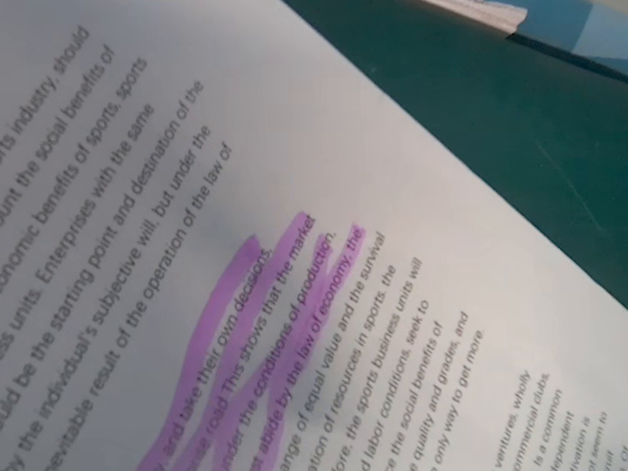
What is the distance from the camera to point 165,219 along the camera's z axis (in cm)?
12.0

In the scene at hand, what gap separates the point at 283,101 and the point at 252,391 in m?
0.07

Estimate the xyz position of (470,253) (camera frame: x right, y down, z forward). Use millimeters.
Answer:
(42, 5, 165)

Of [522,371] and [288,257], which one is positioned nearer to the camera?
[288,257]

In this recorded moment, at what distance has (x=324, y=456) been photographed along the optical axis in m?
0.13

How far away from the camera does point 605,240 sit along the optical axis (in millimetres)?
196

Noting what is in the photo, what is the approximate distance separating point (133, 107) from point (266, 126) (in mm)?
33

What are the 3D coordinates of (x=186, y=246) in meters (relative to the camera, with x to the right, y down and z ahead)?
(-0.029, 0.003, 0.121)

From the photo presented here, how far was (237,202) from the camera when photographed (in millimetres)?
129

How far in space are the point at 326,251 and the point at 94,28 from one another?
0.07m

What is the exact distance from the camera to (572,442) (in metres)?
0.17

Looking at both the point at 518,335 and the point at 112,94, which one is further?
the point at 518,335

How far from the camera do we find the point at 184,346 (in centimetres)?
11.7

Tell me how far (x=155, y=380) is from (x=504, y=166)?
4.70 inches

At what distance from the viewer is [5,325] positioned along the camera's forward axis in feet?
0.33

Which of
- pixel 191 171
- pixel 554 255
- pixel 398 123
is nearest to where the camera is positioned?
pixel 191 171

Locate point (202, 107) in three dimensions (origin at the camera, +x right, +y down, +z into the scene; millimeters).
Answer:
(-27, -27, 128)

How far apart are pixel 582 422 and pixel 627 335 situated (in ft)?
0.11

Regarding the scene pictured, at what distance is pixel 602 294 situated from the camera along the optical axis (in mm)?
190

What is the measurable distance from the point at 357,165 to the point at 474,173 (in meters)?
0.04

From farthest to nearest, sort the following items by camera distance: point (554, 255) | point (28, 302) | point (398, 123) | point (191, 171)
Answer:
point (554, 255) > point (398, 123) > point (191, 171) > point (28, 302)

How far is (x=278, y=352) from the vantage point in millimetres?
129

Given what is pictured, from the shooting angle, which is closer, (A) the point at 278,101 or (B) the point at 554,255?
(A) the point at 278,101
